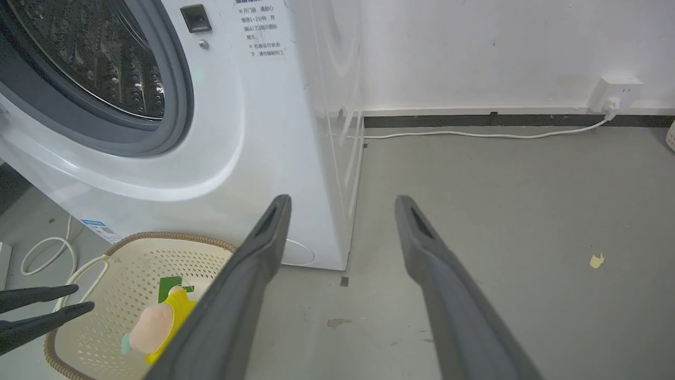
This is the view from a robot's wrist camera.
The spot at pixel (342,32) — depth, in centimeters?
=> The camera is 41.2 cm from the spot at pixel (342,32).
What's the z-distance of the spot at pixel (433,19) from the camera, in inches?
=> It's about 24.6 in away.
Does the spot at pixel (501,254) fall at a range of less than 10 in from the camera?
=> no
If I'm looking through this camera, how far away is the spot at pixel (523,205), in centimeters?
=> I'd say 60.1 cm.
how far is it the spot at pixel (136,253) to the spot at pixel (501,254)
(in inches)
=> Approximately 29.5 in.
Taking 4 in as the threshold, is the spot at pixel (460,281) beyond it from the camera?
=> no
